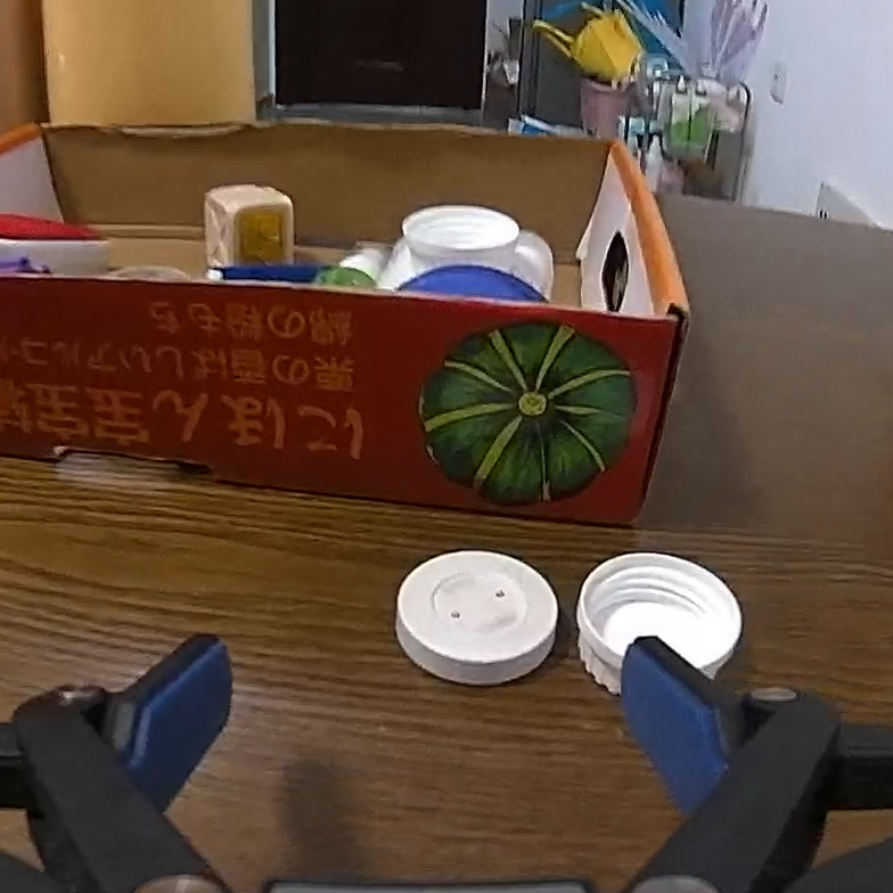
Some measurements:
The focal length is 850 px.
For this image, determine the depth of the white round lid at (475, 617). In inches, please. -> Approximately 8.2 in
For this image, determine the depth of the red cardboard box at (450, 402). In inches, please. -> Approximately 9.3 in
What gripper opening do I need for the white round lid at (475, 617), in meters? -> Approximately 0.040 m
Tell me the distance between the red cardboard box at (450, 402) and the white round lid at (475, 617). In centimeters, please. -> Approximately 6.2 cm
